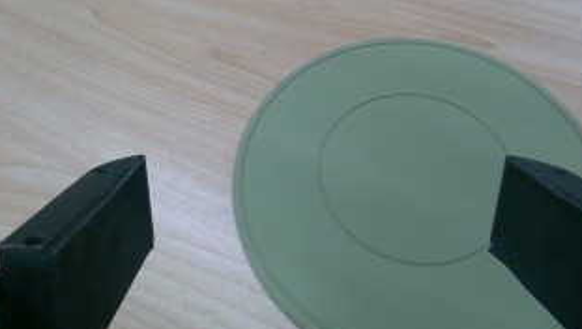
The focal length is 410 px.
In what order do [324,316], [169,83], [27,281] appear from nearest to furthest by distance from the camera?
[27,281] < [324,316] < [169,83]

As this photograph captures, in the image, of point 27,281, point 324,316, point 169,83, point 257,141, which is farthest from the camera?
point 169,83

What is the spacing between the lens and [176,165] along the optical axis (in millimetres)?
195

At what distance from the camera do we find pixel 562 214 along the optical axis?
0.076m

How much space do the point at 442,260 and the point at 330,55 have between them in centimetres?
11.5

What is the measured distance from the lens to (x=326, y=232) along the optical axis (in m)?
0.168

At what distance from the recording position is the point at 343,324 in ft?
0.500

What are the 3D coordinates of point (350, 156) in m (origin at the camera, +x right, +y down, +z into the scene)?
(0.027, -0.004, 0.184)

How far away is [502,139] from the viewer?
0.599 feet

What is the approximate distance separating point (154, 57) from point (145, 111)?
38 millimetres

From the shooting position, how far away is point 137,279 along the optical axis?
0.171 metres

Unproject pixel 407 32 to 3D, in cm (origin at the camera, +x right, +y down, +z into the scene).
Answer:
(6.4, -7.3, 22.3)

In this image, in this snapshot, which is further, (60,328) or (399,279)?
(399,279)

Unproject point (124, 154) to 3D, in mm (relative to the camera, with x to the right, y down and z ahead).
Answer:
(-82, -5, 200)

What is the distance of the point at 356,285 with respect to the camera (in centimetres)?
15.8

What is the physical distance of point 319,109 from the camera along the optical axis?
19.7cm

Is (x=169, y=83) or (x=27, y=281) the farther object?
(x=169, y=83)

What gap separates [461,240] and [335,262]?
0.167 ft

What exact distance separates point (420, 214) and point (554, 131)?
0.247 ft

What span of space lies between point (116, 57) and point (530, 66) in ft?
0.739

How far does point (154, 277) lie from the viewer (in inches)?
6.74

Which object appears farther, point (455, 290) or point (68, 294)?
point (455, 290)

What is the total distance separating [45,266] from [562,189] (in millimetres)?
89
